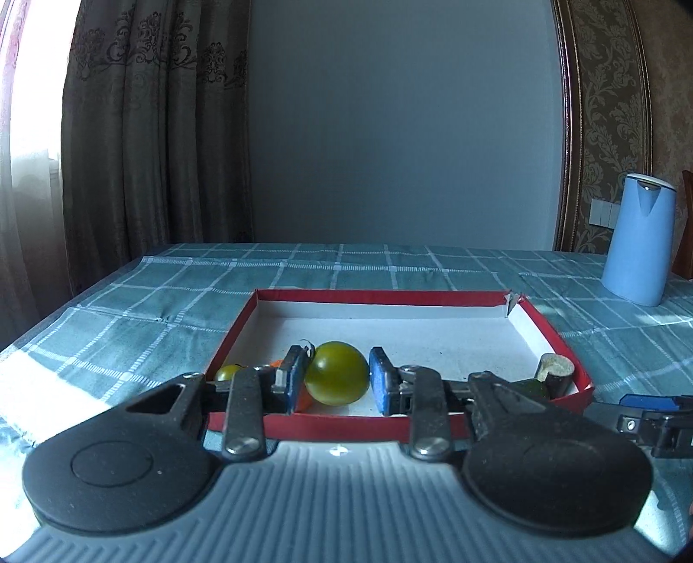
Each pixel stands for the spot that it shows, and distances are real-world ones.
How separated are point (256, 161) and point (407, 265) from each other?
3.191 ft

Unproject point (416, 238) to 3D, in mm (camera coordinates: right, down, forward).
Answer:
(296, -141, 1197)

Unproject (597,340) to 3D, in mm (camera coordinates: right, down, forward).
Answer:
(318, 80, 296)

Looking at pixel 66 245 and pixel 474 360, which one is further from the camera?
pixel 66 245

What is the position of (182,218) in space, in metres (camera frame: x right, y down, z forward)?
(-0.505, -0.182, 0.944)

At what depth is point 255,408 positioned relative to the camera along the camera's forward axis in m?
0.078

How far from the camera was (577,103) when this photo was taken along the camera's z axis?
2.388ft

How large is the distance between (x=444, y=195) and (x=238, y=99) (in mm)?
914

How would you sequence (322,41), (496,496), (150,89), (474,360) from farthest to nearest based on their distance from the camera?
(322,41) > (150,89) > (474,360) > (496,496)

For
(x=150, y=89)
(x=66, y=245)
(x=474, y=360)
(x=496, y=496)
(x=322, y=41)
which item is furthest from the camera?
(x=322, y=41)

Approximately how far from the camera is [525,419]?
0.204ft

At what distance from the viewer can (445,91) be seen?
3.211ft

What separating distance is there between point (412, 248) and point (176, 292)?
0.458 m

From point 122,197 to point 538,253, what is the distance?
1079 mm

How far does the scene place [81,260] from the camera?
0.660 meters

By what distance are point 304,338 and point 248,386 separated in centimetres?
23.9

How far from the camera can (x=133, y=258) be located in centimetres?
79.4

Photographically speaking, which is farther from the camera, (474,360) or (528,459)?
(474,360)

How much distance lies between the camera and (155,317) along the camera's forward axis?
13.97 inches

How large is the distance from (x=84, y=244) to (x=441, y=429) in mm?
953

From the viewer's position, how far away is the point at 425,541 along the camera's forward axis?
3.6cm

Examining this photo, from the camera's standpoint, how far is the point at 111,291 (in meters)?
0.426

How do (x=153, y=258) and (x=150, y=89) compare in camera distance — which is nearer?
(x=153, y=258)
